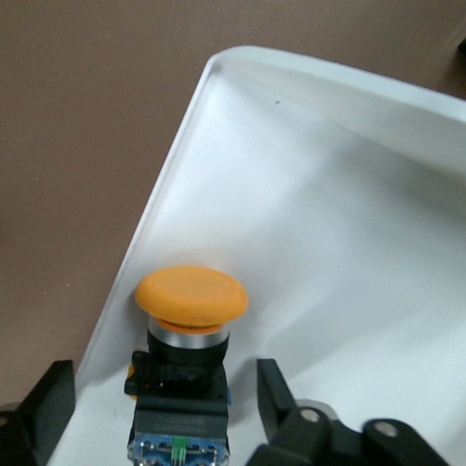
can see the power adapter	N
